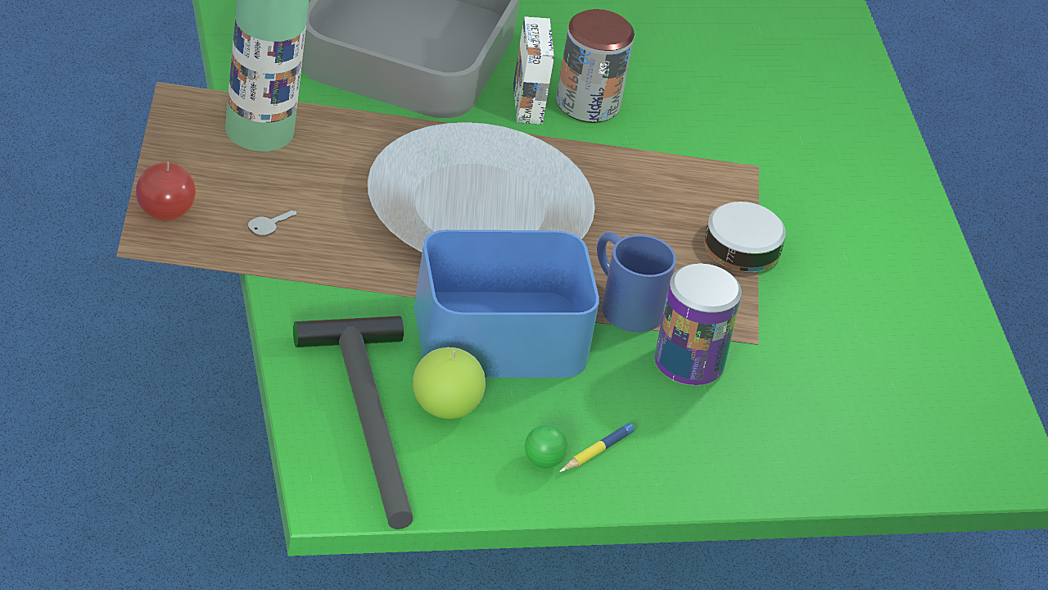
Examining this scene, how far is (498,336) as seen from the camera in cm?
337.2

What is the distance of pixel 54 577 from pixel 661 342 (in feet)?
2.989

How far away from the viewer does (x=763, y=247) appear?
357.0 cm

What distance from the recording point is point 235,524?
405.0 centimetres

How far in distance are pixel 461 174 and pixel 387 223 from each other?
140 millimetres

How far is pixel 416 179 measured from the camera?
142.68 inches

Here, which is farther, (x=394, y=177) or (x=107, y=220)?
(x=107, y=220)

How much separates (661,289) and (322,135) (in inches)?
17.81

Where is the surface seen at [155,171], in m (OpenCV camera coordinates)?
(-0.386, -0.129, 3.496)

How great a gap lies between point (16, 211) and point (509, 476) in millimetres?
1338

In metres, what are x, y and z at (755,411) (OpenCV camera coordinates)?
(0.238, 0.120, 3.424)

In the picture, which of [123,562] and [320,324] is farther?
[123,562]

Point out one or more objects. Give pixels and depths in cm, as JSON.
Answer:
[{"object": "hammer", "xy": [366, 397], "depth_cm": 332.7}, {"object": "can", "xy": [697, 324], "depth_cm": 338.1}]

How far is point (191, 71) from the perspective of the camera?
15.448ft

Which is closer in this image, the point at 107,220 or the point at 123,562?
the point at 123,562

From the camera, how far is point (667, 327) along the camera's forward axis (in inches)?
134.25

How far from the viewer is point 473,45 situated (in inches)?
150.66

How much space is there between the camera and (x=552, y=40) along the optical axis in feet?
12.129
